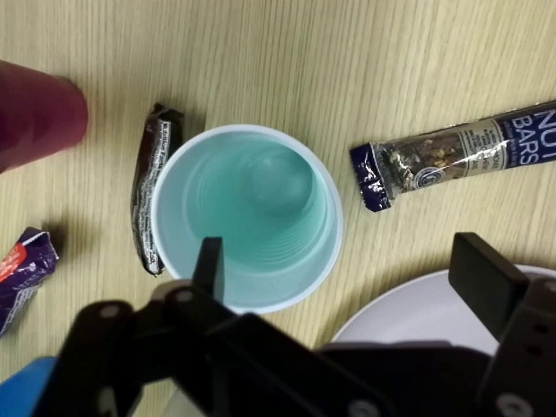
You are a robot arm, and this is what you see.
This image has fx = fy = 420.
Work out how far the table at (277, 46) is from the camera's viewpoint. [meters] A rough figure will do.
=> 0.30 m
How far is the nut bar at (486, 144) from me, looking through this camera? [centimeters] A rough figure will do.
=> 28 cm
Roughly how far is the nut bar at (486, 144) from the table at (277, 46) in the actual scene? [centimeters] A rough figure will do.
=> 15 cm
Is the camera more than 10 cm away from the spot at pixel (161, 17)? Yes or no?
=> yes
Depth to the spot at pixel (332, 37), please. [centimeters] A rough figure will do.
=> 30 cm
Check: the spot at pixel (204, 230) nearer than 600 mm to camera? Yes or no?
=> yes
